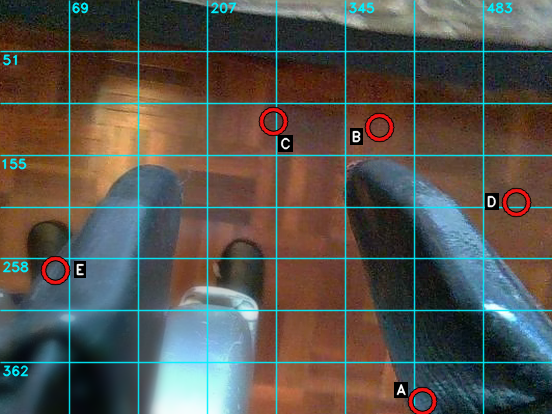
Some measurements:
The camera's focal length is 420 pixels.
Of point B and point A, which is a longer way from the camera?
point B

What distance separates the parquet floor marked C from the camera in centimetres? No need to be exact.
67 centimeters

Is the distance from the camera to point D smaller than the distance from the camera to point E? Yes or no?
no

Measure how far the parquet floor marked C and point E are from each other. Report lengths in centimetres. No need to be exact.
63 centimeters

